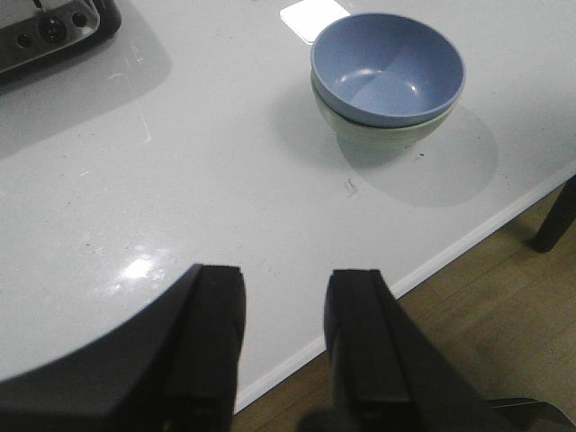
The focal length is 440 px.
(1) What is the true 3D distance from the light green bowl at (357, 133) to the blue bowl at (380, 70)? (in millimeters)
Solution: Close to 110 millimeters.
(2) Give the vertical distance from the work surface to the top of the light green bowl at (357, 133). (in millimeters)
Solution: Its top is 55 millimeters up.
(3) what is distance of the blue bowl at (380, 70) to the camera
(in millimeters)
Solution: The depth is 442 millimeters.
